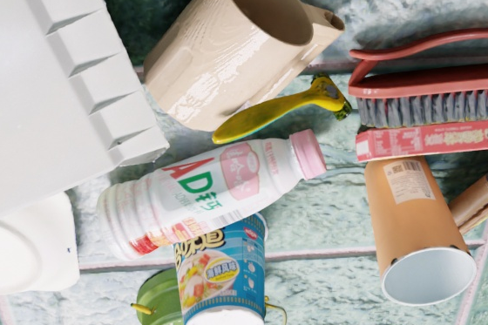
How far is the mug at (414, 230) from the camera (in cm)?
69.2
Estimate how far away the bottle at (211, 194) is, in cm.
69.2
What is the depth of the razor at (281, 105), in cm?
60.8
